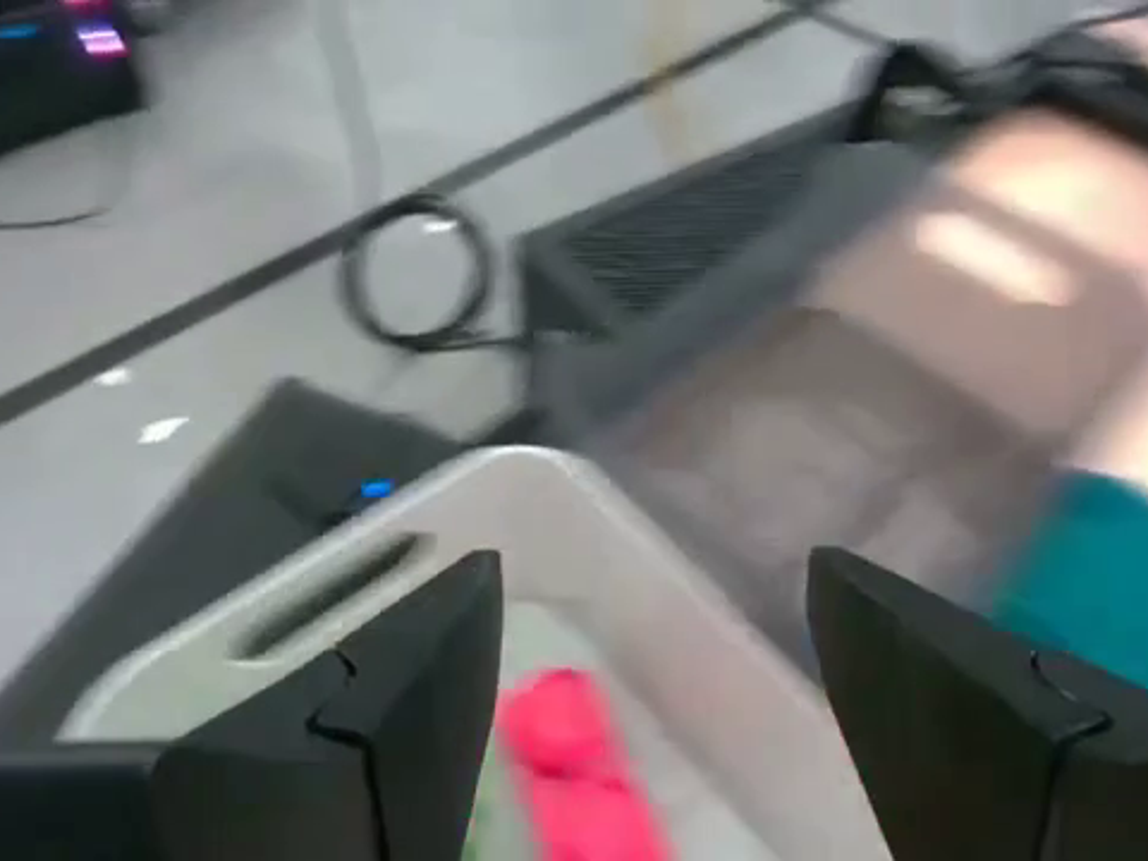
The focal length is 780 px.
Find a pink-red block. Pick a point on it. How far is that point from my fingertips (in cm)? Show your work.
Where the fingertips would meet: at (650, 575), depth ≈ 11.0 cm
Pink-red block: at (568, 728), depth ≈ 21.1 cm
Ahead = object depth - fingertip depth = 21.1 - 11.0 = 10.1 cm
Right of the fingertips ≈ -1.3 cm
Down from the fingertips ≈ 6.0 cm
Distance = sqrt(ahead^2 + right^2 + down^2) = sqrt(10.1^2 + (-1.3)^2 + 6.0^2) = 11.8 cm
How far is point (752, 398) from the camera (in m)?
0.327
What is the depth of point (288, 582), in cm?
18.7
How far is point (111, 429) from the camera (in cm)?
136.0
